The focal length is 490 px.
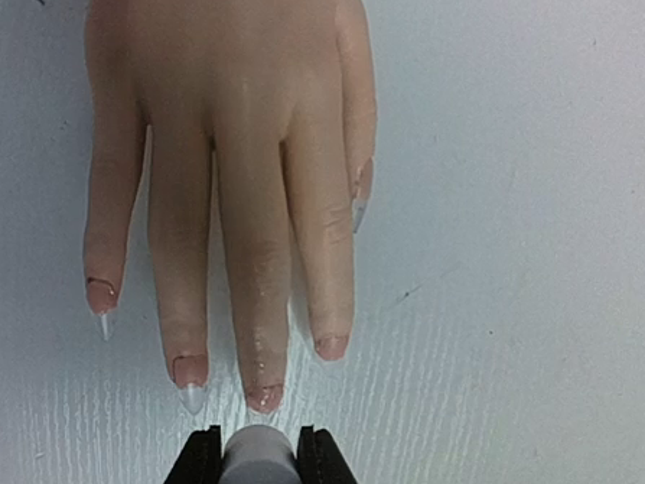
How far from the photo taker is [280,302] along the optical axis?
0.425 feet

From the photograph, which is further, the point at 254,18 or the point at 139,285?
the point at 139,285

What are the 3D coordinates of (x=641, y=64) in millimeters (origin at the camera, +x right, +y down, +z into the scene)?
(176, -90, 217)

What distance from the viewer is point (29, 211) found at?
0.131 meters

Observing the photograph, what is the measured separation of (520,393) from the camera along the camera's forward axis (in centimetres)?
19.9

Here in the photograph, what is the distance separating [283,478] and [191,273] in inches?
2.45

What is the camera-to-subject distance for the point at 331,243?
0.441 feet

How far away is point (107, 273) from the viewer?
0.380ft

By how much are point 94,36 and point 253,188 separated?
56 mm

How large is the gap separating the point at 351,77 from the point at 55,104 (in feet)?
0.302

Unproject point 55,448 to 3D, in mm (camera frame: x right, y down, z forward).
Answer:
(-87, 72, 138)

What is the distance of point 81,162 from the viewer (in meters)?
0.135

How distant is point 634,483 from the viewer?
24.5 centimetres

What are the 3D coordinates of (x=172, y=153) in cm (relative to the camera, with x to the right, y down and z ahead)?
(-3.6, -2.1, 11.3)

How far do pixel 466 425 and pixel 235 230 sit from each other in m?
0.134

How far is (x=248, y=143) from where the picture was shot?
0.117 meters

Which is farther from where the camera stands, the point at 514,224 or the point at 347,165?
the point at 514,224

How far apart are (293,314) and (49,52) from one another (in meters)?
0.116

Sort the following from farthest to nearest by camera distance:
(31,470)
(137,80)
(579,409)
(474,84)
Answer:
(579,409), (474,84), (31,470), (137,80)

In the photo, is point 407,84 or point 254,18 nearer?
point 254,18

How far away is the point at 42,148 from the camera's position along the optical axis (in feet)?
0.430

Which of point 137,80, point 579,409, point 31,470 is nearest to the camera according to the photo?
point 137,80

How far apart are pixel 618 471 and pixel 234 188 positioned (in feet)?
0.902
